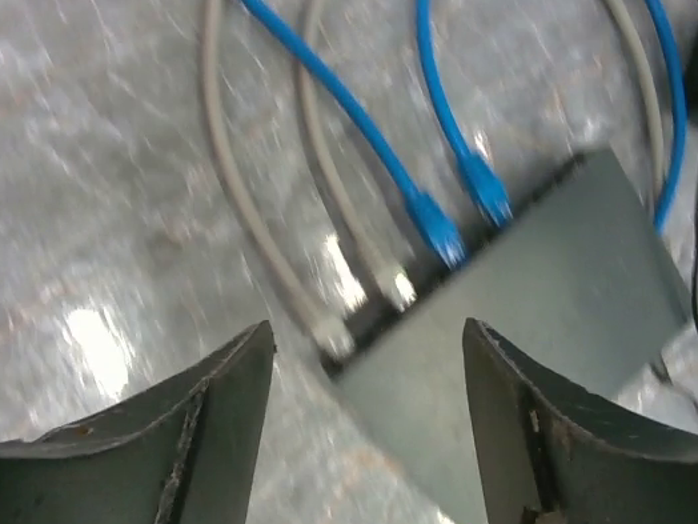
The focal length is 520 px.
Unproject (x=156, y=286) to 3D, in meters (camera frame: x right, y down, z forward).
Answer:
(-0.074, 0.009, 0.203)

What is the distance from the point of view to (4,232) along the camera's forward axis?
186mm

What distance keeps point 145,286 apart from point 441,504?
0.15m

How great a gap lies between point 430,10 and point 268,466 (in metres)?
0.21

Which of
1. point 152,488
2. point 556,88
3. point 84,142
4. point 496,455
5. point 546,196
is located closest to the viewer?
point 152,488

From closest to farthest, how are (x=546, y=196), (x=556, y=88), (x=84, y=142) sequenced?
(x=84, y=142) < (x=546, y=196) < (x=556, y=88)

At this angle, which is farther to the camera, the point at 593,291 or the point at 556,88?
the point at 556,88

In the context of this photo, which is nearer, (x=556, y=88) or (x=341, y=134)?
(x=341, y=134)

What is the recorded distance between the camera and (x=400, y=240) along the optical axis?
0.23m

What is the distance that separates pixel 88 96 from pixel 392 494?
8.26 inches

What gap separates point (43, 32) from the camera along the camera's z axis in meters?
0.18

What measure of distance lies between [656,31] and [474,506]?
0.831ft

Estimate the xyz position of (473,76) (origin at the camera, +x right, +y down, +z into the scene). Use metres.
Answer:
(0.057, -0.084, 0.236)

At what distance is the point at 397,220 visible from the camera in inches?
9.11

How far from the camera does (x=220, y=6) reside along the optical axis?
200 mm

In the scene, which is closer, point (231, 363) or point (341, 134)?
point (231, 363)

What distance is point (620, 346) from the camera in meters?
0.24

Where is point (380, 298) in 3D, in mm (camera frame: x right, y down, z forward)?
(14, 16, 233)

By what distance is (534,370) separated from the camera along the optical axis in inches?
4.27

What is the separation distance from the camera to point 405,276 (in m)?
0.23

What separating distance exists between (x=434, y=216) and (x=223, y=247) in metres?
0.09

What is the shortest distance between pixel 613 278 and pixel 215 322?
0.18 m

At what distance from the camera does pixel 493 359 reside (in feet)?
0.38
